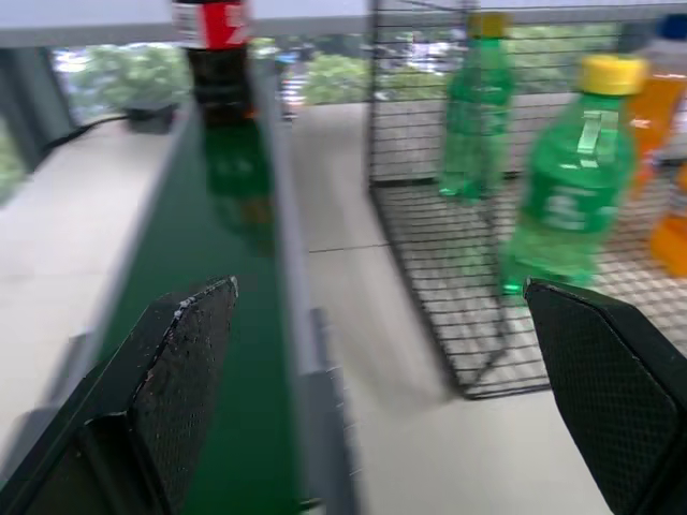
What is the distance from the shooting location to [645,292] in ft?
0.998

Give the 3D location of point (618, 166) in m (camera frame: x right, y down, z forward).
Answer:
(0.153, -0.051, 0.233)

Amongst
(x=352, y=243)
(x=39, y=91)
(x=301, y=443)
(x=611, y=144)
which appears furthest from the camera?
(x=39, y=91)

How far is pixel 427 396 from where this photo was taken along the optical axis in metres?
0.231

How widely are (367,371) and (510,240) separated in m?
0.134

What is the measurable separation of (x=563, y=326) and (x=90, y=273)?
0.343 meters

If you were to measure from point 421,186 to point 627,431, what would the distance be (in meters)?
0.384

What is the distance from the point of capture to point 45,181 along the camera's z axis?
1.498 feet

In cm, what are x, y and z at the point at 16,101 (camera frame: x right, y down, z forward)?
(-60.2, -29.1, 77.1)

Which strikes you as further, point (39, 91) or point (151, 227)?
point (39, 91)

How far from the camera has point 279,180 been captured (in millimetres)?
292

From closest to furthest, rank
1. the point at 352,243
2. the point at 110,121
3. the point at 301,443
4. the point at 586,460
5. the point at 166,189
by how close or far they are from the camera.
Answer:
the point at 586,460
the point at 301,443
the point at 166,189
the point at 352,243
the point at 110,121

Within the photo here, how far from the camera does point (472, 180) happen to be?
1.310 ft

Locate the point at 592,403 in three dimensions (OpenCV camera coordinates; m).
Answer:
(0.044, 0.026, 0.075)

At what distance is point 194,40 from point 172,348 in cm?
35.8

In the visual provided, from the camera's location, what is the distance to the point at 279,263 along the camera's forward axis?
0.699ft

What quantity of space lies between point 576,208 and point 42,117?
962mm

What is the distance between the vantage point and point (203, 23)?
341mm

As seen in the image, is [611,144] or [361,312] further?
[361,312]

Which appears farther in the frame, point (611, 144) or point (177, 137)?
point (177, 137)

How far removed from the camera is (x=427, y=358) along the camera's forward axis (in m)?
0.252

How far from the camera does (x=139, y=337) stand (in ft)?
0.219

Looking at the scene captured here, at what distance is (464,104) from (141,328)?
0.351 meters
